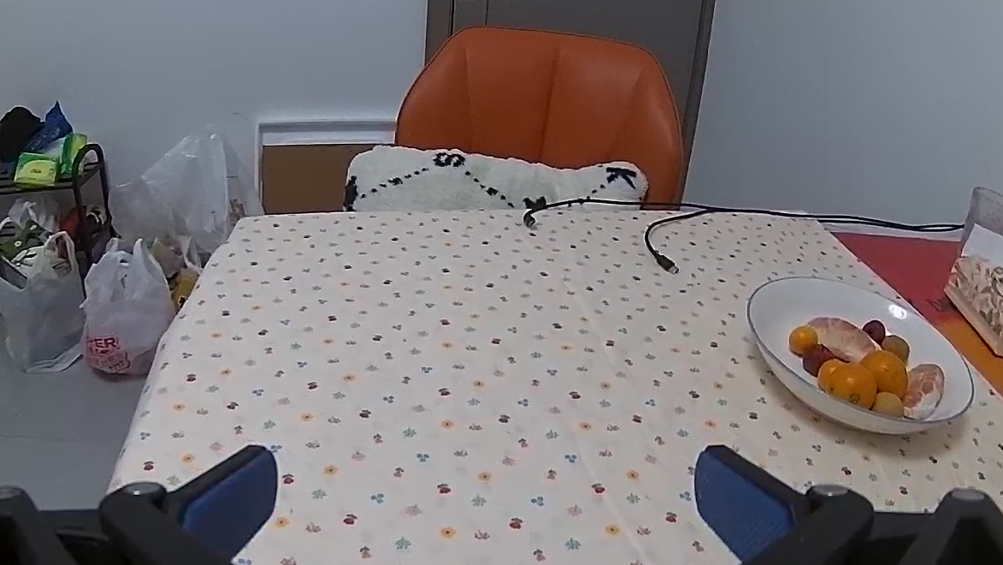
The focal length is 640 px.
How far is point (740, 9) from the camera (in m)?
1.649
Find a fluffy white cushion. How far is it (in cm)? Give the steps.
Location: (389, 177)
Endpoints: (347, 178), (643, 175)
Apparent size = √((643 - 347)² + (178 - 175)²) = 296 px
Actual size ≈ 47.3 cm
Depth = focal length × actual size / apparent size = 640 × 47.3 / 296 = 102.3 cm
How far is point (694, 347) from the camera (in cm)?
49.5
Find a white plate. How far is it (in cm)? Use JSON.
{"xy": [787, 301], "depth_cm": 51.8}
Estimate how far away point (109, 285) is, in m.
1.372
